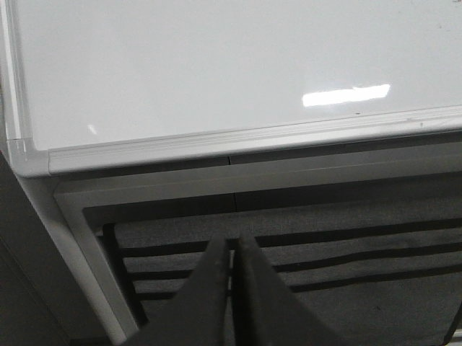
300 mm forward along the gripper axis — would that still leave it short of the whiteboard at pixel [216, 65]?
No.
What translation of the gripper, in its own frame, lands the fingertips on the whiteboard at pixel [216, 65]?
8 mm left / 44 mm up / 177 mm forward.
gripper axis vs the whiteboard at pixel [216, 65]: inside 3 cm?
No.
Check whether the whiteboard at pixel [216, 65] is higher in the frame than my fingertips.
Yes.
